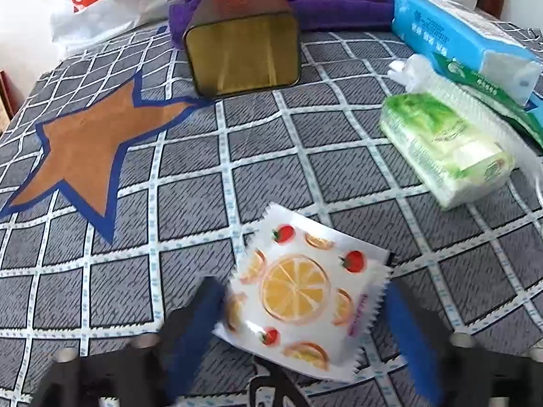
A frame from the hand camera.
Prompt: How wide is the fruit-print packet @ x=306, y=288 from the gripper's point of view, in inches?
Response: 2.2 in

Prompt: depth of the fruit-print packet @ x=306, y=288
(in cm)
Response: 10.2 cm

